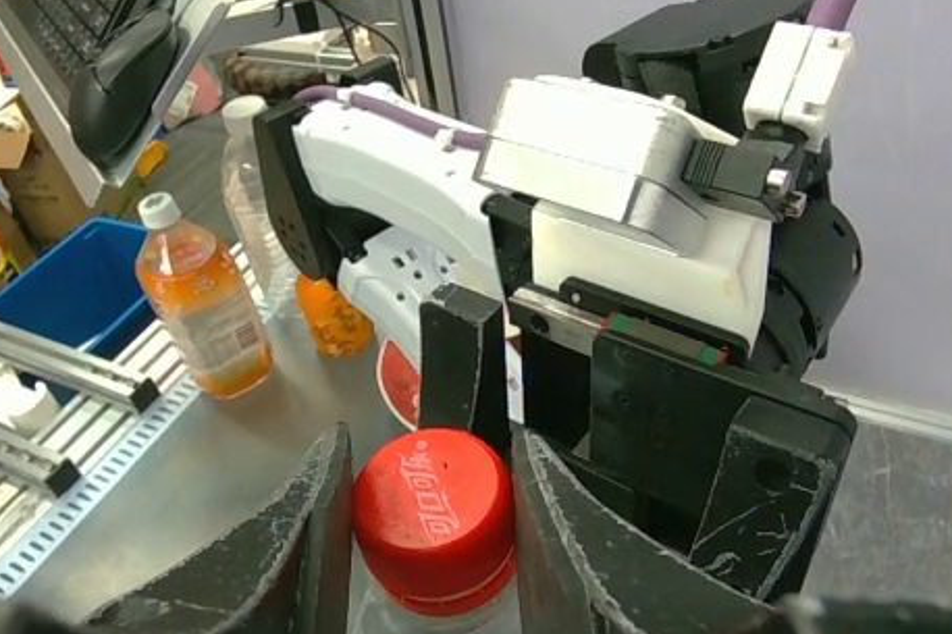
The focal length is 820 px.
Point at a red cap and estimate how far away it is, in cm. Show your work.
Pixel: (435, 512)
Opposite edges: (431, 428), (438, 615)
Size in pixels = √((438 - 431)² + (615 - 428)²) = 187 px
Physical size ≈ 3.4 cm
Distance = focal length × physical size / size in pixels = 820 × 3.4 / 187 = 14.9 cm
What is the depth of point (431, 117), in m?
0.42
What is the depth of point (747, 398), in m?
0.18
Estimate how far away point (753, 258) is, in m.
0.18
